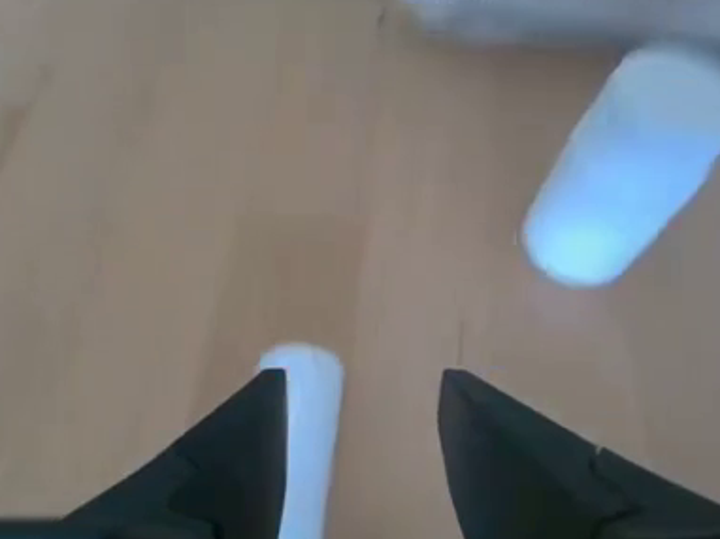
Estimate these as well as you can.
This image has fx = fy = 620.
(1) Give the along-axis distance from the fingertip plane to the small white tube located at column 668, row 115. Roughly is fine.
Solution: About 7 centimetres, forward only.
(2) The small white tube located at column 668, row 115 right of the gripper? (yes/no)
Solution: yes
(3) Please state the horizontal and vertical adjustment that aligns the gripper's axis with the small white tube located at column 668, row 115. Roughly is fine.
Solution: It's 8 centimetres to the right and 5 centimetres up in the gripper's frame.
